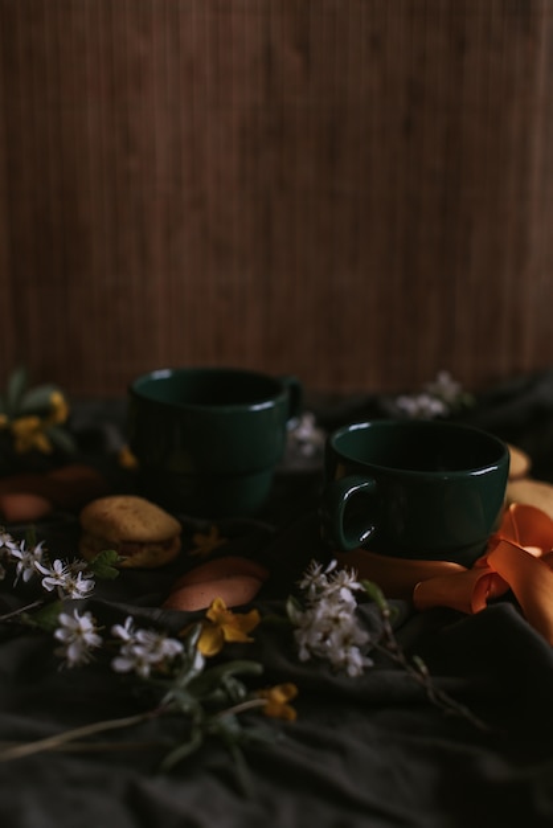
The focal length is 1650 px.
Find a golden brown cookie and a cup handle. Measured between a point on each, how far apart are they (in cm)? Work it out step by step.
Golden brown cookie: at (130, 531), depth ≈ 83.4 cm
Cup handle: at (348, 512), depth ≈ 79.2 cm
Gap across the image ≈ 10.9 cm
Depth gap = 83.4 − 79.2 = 4.2 cm
Distance = √(gap across the image² + depth gap²) = √(10.9² + 4.2²) = 11.7 cm
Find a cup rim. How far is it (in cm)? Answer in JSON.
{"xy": [421, 426], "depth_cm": 85.0}
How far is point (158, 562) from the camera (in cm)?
84.5
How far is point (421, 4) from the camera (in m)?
1.109
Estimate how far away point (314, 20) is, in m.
1.109
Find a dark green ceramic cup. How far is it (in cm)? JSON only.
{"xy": [413, 490], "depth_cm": 76.6}
